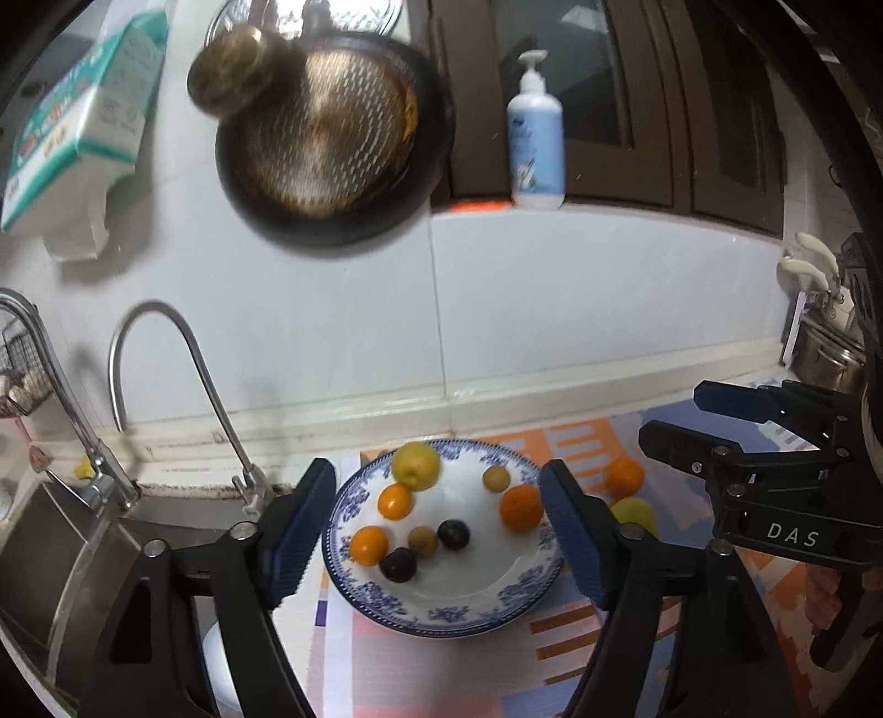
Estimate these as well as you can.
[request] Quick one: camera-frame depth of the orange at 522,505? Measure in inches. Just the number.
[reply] 10.2
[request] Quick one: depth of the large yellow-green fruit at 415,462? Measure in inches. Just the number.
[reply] 12.0
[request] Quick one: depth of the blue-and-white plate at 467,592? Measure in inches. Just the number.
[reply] 8.7
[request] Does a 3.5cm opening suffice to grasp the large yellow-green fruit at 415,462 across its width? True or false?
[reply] false
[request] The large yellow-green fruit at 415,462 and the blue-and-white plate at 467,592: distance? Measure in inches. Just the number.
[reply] 5.0
